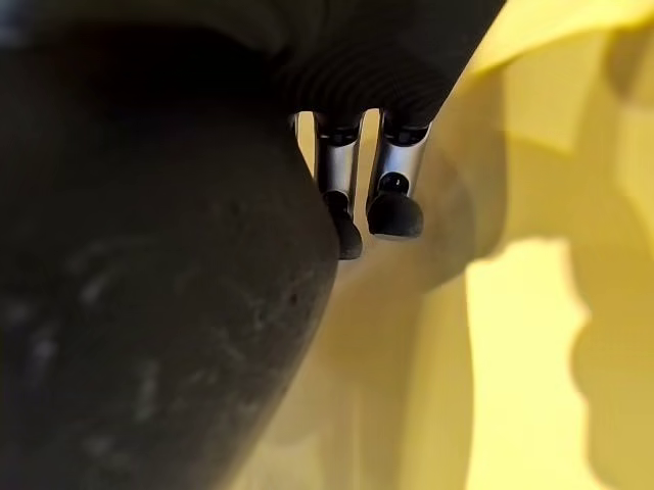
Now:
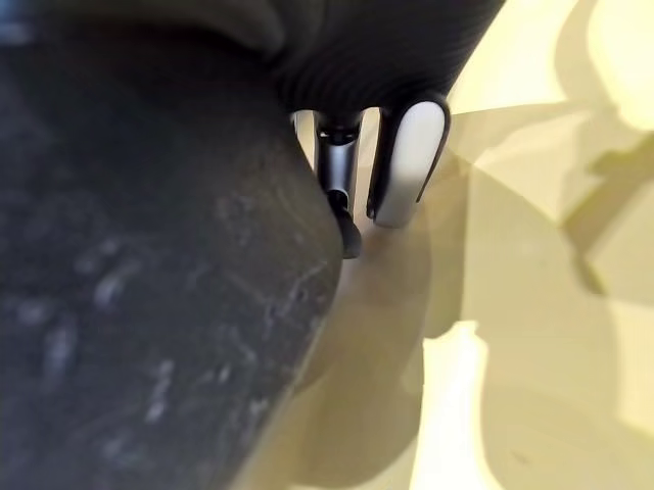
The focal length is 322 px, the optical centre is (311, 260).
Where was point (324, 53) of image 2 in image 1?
on the gripper
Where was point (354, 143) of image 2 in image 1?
on the gripper
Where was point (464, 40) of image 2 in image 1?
on the gripper
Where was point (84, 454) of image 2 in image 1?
on the gripper
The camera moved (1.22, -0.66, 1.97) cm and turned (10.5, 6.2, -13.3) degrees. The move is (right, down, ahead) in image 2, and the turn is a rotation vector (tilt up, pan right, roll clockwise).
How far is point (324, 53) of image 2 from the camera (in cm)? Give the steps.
Same point in image 1: it moves with the camera, so can't triangulate
Depth by eye: about 6.2 cm
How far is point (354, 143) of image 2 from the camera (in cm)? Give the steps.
Same point in image 1: it moves with the camera, so can't triangulate
Depth by eye: about 11.5 cm
